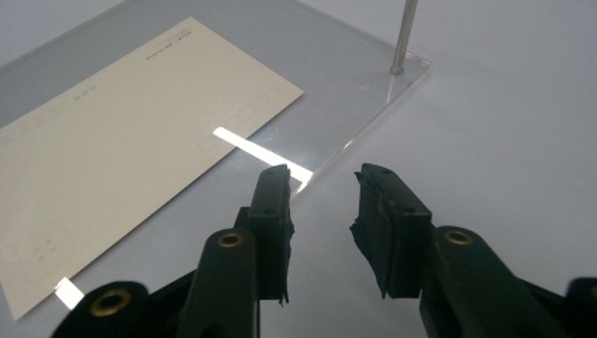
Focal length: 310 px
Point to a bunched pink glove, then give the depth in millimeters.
No bunched pink glove in view, so I can't say.

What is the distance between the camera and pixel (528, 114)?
about 172 mm

